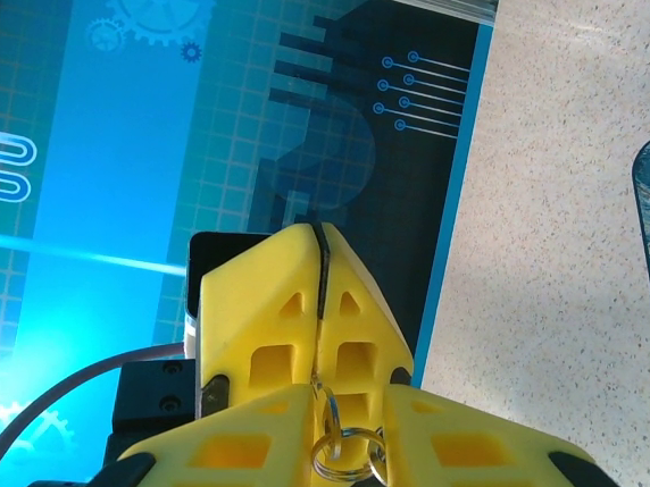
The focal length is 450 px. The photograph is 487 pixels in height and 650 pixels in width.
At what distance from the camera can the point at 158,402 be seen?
0.480 ft

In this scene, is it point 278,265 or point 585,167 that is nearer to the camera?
point 278,265

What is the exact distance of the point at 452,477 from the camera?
0.192 feet

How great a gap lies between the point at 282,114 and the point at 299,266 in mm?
623

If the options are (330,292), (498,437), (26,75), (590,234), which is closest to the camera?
(498,437)

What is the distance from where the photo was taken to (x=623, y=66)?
34.8 cm

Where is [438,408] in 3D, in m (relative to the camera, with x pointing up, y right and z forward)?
(-0.029, 0.020, 0.078)

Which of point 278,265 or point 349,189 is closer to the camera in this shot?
point 278,265

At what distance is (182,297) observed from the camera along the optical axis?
68.5 centimetres

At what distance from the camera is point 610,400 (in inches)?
11.86

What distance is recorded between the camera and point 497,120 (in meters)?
0.561

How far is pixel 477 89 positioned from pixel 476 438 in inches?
27.18

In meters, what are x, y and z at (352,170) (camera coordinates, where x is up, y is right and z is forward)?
(0.115, 0.044, 0.700)

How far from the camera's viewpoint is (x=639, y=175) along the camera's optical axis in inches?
8.55

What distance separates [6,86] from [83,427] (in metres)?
0.510

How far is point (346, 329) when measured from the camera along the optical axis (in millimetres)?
101

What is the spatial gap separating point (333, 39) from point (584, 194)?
1.530ft

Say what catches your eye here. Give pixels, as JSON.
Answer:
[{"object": "metal ring", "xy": [342, 461]}]
